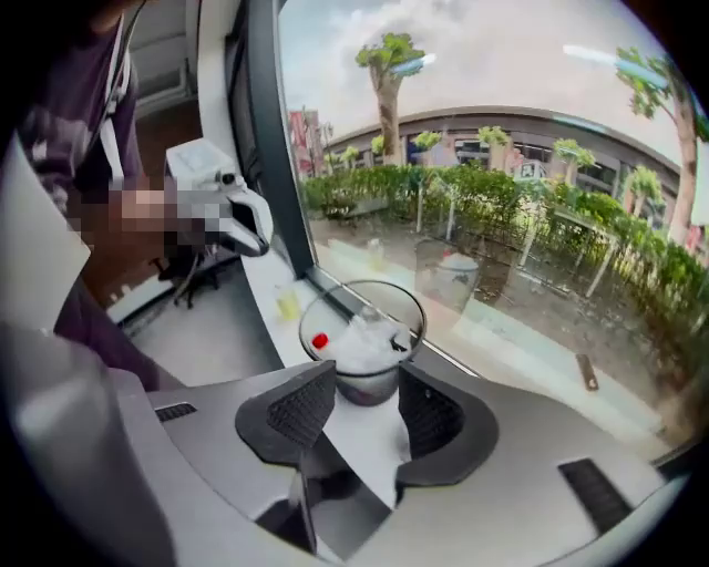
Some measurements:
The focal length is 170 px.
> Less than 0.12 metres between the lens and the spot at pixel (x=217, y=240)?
No
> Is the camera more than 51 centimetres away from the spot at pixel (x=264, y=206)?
No
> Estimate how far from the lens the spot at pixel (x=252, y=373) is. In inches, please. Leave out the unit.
29.6
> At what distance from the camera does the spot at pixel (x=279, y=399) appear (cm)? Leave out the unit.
5.7
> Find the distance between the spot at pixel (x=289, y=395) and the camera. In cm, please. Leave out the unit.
6.1
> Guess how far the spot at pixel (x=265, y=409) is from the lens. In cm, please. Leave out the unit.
5.0
